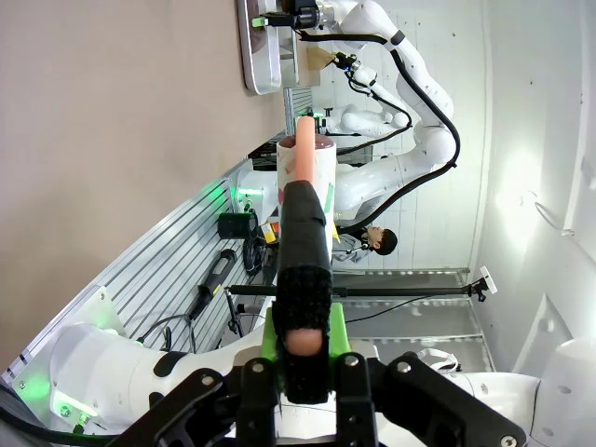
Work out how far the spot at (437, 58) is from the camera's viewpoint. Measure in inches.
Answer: Close to 131.7 inches.
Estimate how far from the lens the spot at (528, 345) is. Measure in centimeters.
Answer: It's roughly 249.6 centimeters from the lens.
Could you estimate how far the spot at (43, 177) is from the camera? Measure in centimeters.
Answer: Maybe 23.3 centimeters.
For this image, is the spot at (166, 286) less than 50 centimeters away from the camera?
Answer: Nope
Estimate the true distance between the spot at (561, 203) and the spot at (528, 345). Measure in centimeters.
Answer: 131.3 centimeters
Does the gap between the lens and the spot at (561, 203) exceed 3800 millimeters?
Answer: Nope
